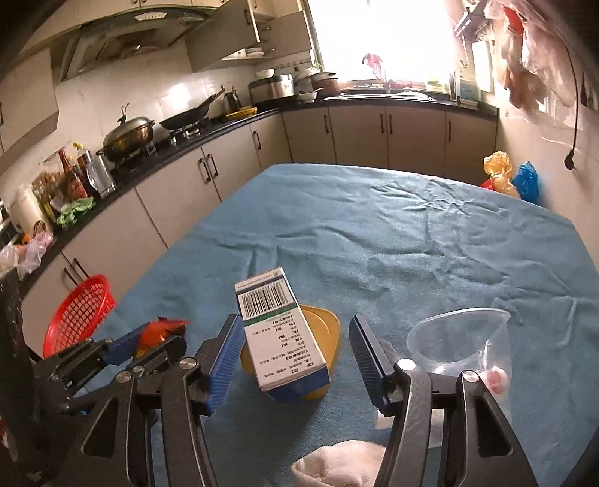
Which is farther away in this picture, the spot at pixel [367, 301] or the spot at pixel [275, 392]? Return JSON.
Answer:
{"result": "spot at pixel [367, 301]"}
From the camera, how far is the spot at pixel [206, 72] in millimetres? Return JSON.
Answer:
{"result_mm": 1268}
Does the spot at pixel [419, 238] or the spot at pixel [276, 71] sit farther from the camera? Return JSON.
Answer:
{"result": "spot at pixel [276, 71]"}
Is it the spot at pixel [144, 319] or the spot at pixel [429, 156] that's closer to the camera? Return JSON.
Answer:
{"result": "spot at pixel [144, 319]"}
